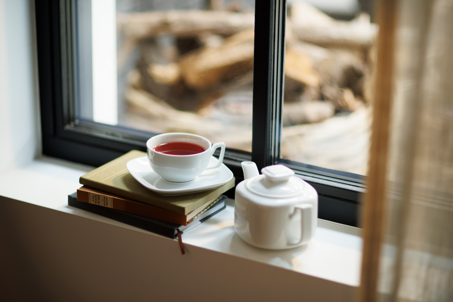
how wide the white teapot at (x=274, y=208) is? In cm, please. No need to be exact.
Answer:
11 cm
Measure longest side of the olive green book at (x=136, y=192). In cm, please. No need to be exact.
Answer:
21 cm
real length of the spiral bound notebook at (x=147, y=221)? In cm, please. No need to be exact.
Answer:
23 cm
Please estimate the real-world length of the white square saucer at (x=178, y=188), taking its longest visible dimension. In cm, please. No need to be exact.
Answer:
14 cm
